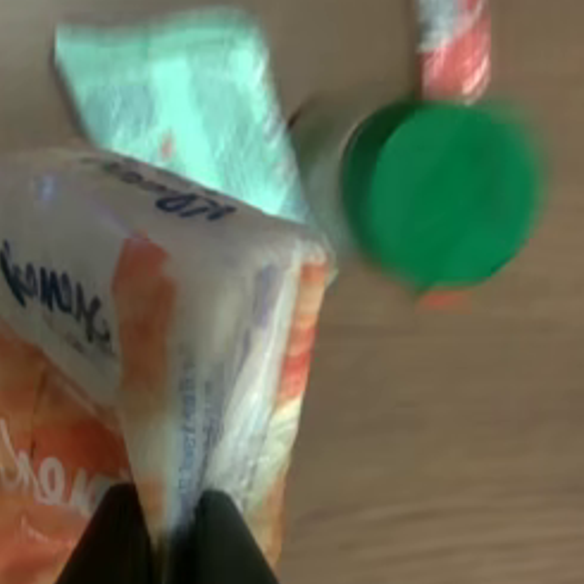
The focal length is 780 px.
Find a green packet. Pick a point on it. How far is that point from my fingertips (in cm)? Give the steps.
Where the fingertips would meet: at (177, 528), depth ≈ 9.5 cm
Green packet: at (168, 79), depth ≈ 27.7 cm
Ahead = object depth - fingertip depth = 27.7 - 9.5 = 18.2 cm
Right of the fingertips ≈ -0.4 cm
Down from the fingertips ≈ -9.4 cm
Straight-line distance = √(ahead² + right² + down²) = √(18.2² + (-0.4)² + (-9.4)²) = 20.5 cm
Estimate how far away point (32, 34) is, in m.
0.297
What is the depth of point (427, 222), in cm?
25.4
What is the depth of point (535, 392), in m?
0.392
